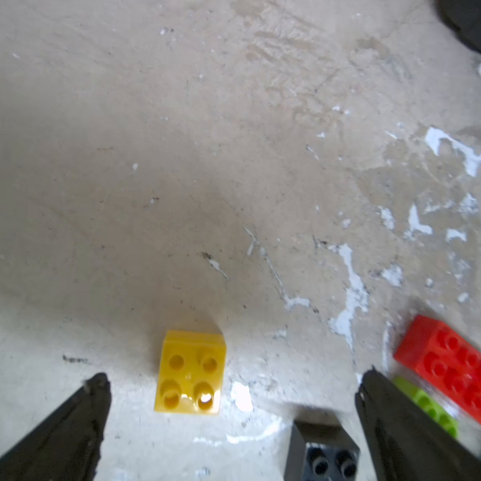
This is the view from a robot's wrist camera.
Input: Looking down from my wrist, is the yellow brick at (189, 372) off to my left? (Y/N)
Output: Y
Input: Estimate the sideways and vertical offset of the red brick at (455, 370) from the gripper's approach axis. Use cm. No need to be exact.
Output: The in-plane displacement from the gripper axis to the red brick at (455, 370) amounts to 13 centimeters to the right and 5 centimeters down.
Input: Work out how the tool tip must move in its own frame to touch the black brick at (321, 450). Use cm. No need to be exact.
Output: Move the gripper 4 centimeters to the right, 7 centimeters down and 2 centimeters forward.
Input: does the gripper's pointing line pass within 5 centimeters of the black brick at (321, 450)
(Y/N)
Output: N
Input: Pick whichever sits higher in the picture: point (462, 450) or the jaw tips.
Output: In the picture, the jaw tips appear higher than point (462, 450).
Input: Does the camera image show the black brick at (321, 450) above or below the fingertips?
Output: The black brick at (321, 450) appears below the fingertips in the camera image.
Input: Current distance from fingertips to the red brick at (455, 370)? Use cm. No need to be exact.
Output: 14 centimeters from the fingertips.
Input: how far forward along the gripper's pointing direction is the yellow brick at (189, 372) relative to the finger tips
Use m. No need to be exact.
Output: I'd say 0.03 meters.
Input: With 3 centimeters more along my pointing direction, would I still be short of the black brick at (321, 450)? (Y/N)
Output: N
